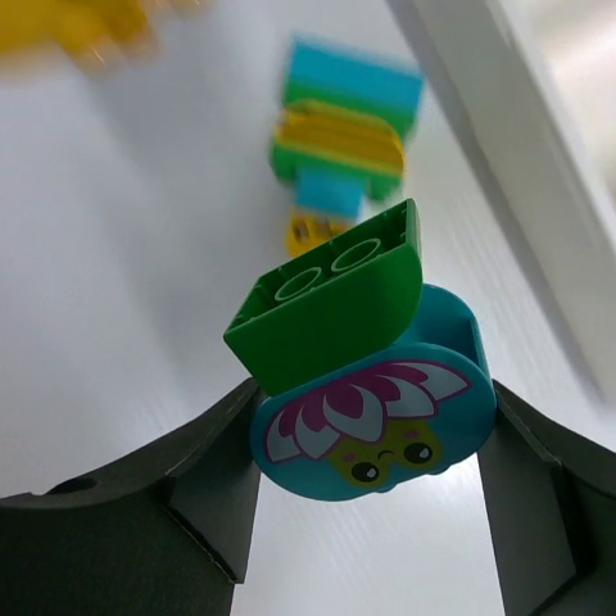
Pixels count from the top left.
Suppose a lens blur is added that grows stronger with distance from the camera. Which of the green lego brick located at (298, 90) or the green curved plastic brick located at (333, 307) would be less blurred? the green curved plastic brick
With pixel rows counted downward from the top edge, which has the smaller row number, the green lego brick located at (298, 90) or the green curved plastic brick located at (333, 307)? the green lego brick
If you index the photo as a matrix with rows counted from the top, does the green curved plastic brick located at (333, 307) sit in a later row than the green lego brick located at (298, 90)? yes
